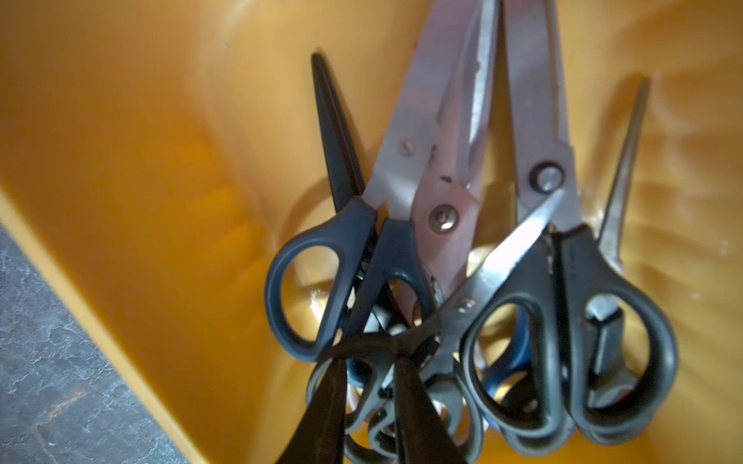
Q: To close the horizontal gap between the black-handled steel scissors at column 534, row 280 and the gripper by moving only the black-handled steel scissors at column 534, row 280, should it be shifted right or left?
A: Left
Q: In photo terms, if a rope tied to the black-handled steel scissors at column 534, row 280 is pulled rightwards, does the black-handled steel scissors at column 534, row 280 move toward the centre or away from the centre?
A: Away from the centre
